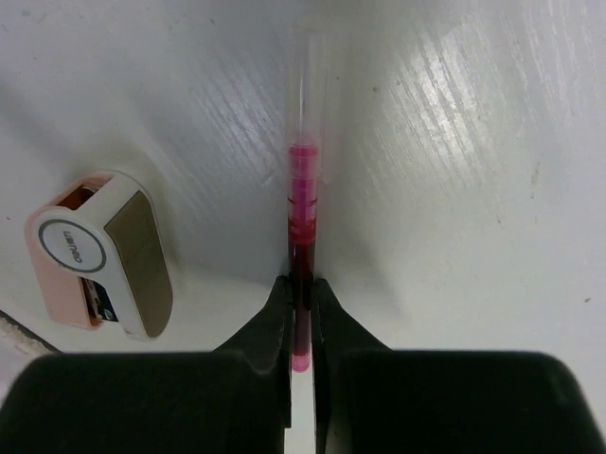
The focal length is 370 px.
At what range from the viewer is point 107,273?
0.12m

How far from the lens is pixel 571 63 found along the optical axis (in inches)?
3.76

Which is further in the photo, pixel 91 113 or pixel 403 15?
pixel 91 113

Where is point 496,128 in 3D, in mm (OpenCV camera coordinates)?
(54, -30, 107)

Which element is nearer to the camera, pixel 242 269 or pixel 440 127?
pixel 440 127

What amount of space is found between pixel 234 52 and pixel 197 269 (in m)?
0.08

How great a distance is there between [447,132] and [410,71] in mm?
22

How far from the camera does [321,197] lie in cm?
12.5

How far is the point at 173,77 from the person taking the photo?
4.16 inches

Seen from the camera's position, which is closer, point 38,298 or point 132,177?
point 132,177

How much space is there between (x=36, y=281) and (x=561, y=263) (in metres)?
0.21

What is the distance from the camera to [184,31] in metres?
0.10

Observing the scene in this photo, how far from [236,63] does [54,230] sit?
2.86 inches

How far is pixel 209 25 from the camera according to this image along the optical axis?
3.82 inches

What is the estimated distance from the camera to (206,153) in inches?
4.69

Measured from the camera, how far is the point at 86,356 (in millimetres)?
34

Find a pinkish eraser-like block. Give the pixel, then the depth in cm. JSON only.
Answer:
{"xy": [99, 253], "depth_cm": 11.4}

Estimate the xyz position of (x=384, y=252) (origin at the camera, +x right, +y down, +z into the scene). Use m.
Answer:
(0.028, 0.008, 0.137)

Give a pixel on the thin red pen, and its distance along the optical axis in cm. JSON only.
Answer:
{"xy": [301, 189], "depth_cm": 11.8}
